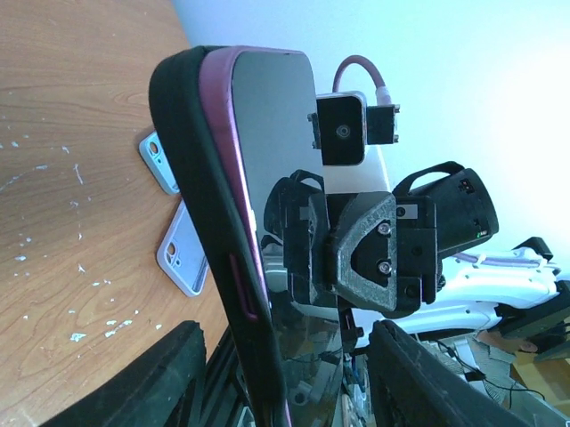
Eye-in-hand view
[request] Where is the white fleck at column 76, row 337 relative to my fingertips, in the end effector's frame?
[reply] left 0.159 meters; down 0.123 meters; forward 0.125 meters
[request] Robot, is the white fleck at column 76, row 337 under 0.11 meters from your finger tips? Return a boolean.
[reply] false
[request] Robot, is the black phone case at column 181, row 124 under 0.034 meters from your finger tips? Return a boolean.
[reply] false
